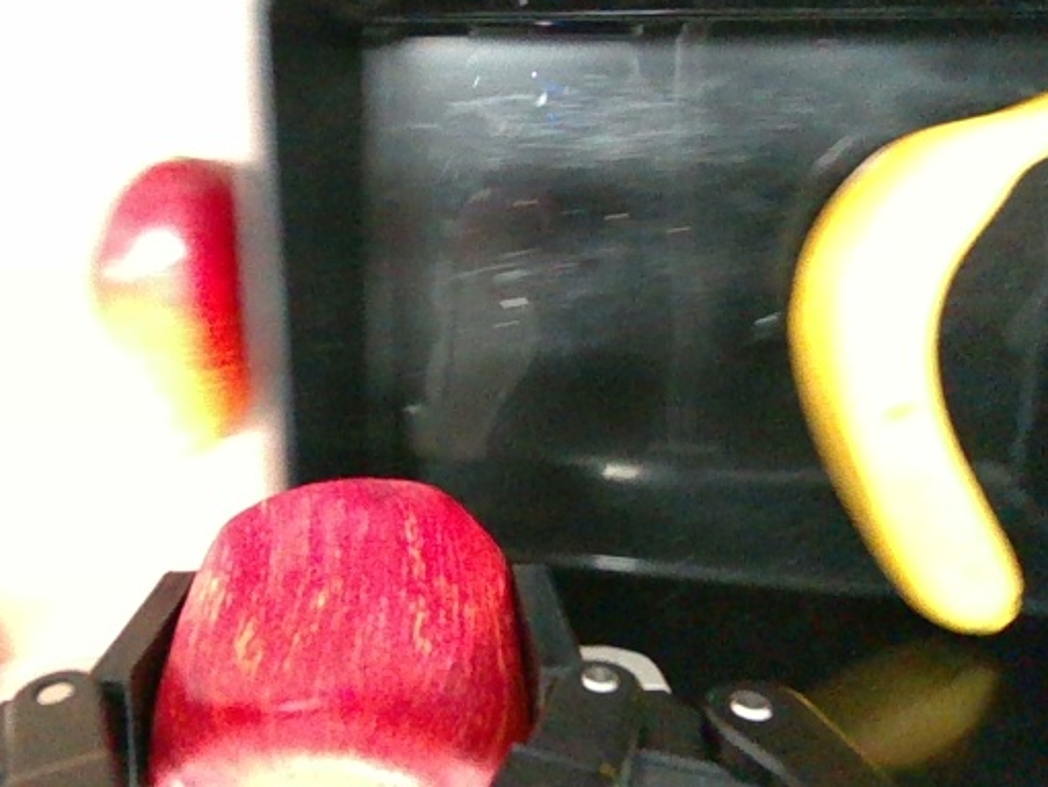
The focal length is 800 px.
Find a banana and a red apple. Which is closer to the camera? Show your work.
Banana: pixel (884, 399), depth ≈ 25.7 cm
Red apple: pixel (350, 603), depth ≈ 12.7 cm
Comparison: 12.7 < 25.7
Closer: red apple
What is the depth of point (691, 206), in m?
0.286
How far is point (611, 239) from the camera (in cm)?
29.4
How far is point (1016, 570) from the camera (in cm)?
30.3
